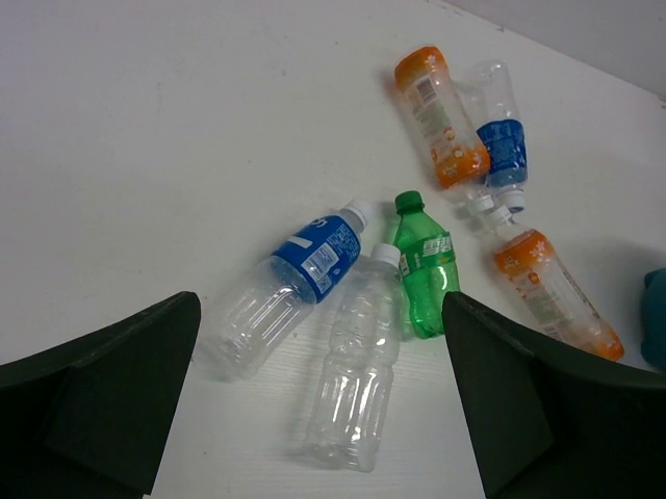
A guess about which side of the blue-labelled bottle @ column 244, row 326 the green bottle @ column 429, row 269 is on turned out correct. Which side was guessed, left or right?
right
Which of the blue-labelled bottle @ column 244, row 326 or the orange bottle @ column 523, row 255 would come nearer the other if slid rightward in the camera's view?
the blue-labelled bottle
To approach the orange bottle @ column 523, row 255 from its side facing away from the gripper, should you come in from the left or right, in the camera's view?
right
